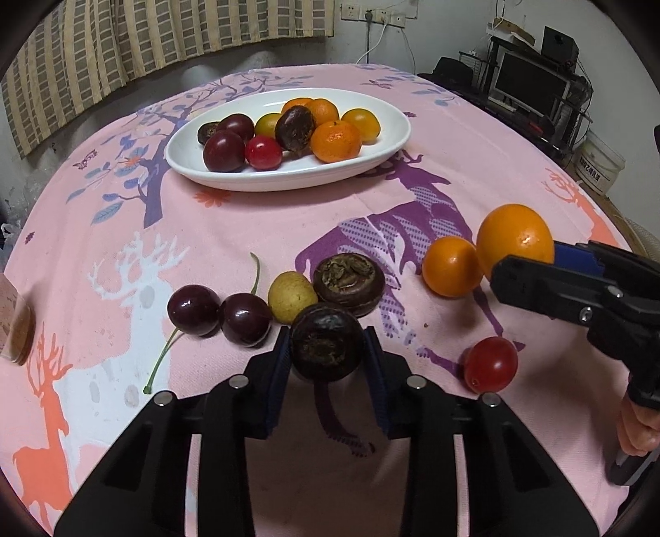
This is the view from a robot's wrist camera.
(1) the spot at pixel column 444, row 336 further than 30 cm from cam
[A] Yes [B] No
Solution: B
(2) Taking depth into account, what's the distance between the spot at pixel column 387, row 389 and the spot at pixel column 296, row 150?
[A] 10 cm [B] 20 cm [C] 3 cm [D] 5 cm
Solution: B
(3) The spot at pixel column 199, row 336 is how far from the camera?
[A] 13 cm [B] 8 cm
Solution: A
